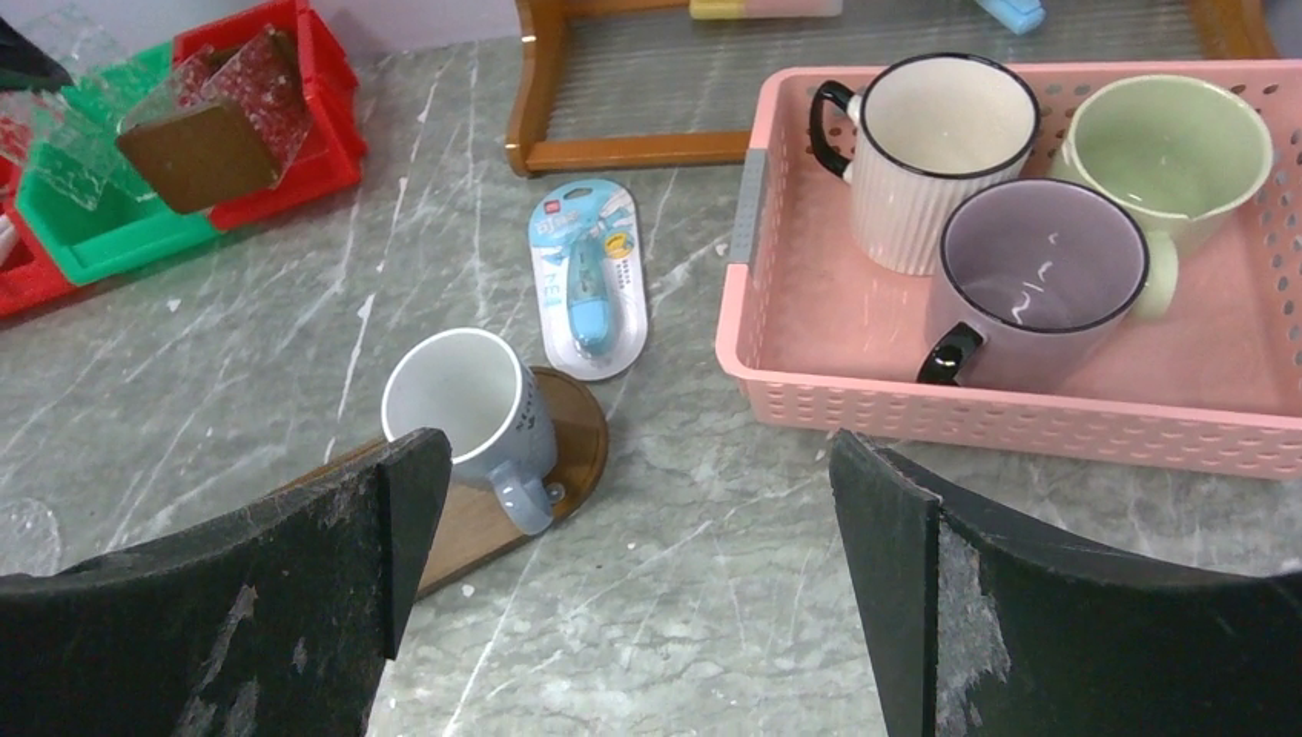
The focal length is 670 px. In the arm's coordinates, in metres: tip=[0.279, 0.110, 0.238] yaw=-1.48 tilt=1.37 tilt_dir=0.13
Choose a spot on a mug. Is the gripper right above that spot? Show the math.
Mug: pixel (941, 114)
Going straight down, the gripper lands at: (733, 605)
Gap right in the picture ≈ 0.136 m
Gap up in the picture ≈ 0.243 m
Picture right, in the arm's axes = (cos(yaw), sin(yaw)) = (cos(-1.48), sin(-1.48)) = (0.091, -0.996)
Picture up, in the arm's axes = (-sin(yaw), cos(yaw)) = (0.996, 0.091)
Move = gap right × picture right + gap up × picture up = 0.136 × (0.091, -0.996) + 0.243 × (0.996, 0.091) = (0.254, -0.113) m
Target = tip + move = (0.279, 0.110) + (0.254, -0.113) = (0.533, -0.003) m
Distance to move = √(0.254² + (-0.113)²) = 0.278 m
Lined up (within 0.02 m)? 0.278 ≥ 0.02, so no
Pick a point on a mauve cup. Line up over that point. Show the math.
Mauve cup: pixel (1037, 283)
Going straight down, the gripper lands at: (733, 605)
Gap right in the picture ≈ 0.180 m
Gap up in the picture ≈ 0.161 m
Picture right, in the arm's axes = (cos(yaw), sin(yaw)) = (cos(-1.48), sin(-1.48)) = (0.091, -0.996)
Picture up, in the arm's axes = (-sin(yaw), cos(yaw)) = (0.996, 0.091)
Move = gap right × picture right + gap up × picture up = 0.180 × (0.091, -0.996) + 0.161 × (0.996, 0.091) = (0.177, -0.165) m
Target = tip + move = (0.279, 0.110) + (0.177, -0.165) = (0.456, -0.055) m
Distance to move = √(0.177² + (-0.165)²) = 0.242 m
Already lined up (within 0.02 m)? 0.242 ≥ 0.02, so no
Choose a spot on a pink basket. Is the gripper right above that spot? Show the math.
Pink basket: pixel (1199, 375)
Going straight down, the gripper lands at: (733, 605)
Gap right in the picture ≈ 0.256 m
Gap up in the picture ≈ 0.109 m
Picture right, in the arm's axes = (cos(yaw), sin(yaw)) = (cos(-1.48), sin(-1.48)) = (0.091, -0.996)
Picture up, in the arm's axes = (-sin(yaw), cos(yaw)) = (0.996, 0.091)
Move = gap right × picture right + gap up × picture up = 0.256 × (0.091, -0.996) + 0.109 × (0.996, 0.091) = (0.132, -0.245) m
Target = tip + move = (0.279, 0.110) + (0.132, -0.245) = (0.411, -0.135) m
Distance to move = √(0.132² + (-0.245)²) = 0.278 m
Lined up (within 0.02 m)? 0.278 ≥ 0.02, so no
